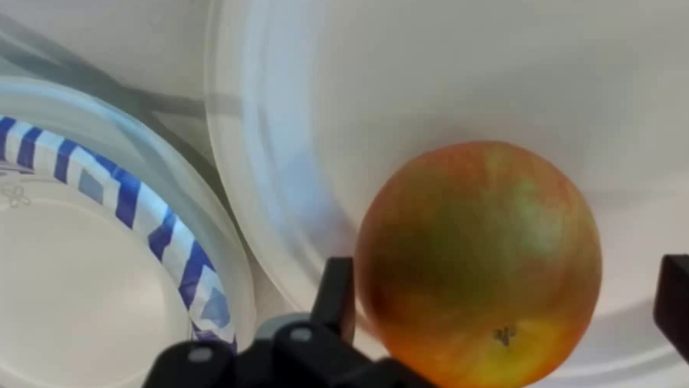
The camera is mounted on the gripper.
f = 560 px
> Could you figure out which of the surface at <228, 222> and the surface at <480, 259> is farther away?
the surface at <228, 222>
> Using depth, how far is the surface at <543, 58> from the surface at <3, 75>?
18.2 centimeters
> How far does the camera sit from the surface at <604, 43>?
17.7 centimeters
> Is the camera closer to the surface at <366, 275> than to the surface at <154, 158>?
yes
